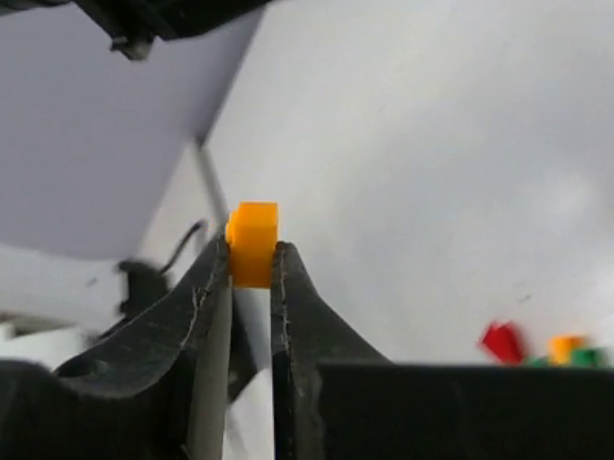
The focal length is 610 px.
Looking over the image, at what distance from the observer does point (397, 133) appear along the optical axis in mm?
501

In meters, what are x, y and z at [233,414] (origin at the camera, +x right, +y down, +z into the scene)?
(-0.012, 0.028, 0.095)

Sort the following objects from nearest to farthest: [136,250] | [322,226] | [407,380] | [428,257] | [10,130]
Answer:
[407,380] < [428,257] < [322,226] < [10,130] < [136,250]

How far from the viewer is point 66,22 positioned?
2.326 feet

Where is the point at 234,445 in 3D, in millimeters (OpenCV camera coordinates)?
(-12, 36, 105)

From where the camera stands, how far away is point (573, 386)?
0.04 m

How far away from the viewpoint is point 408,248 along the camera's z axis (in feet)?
1.57

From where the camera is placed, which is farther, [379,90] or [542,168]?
[379,90]

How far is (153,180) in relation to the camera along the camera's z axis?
937 mm

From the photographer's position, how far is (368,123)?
0.54 meters

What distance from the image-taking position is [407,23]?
19.84 inches

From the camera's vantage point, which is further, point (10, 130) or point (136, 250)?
point (136, 250)

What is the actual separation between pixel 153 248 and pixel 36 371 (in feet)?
3.22

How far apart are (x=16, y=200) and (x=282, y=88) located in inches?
18.45

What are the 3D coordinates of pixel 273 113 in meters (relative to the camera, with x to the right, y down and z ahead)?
(-0.040, -0.137, 0.697)

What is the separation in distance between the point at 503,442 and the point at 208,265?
0.317 ft

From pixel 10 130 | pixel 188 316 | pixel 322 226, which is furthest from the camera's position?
pixel 10 130

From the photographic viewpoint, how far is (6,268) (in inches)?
21.86

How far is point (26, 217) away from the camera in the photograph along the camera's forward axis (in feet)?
2.99

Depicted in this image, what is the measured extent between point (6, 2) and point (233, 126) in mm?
531

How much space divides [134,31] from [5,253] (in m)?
0.39

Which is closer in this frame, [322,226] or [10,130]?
[322,226]

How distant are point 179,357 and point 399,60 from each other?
0.47 meters
